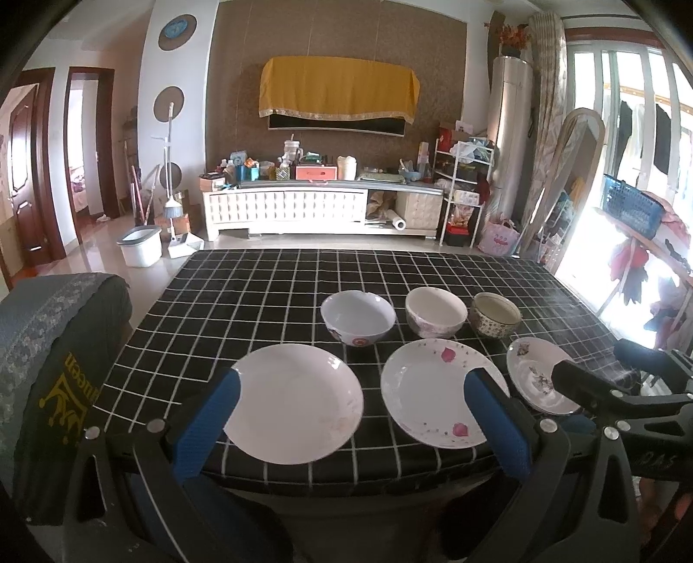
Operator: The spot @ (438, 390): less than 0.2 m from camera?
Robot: no
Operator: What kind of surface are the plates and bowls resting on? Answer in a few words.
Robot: A black tablecloth with white grid lines
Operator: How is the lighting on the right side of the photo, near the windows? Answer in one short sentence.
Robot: Bright daylight makes the window area look overexposed.
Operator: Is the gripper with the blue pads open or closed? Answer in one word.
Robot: Open
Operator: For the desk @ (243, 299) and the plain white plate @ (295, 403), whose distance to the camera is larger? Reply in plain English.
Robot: The desk is the farther one.
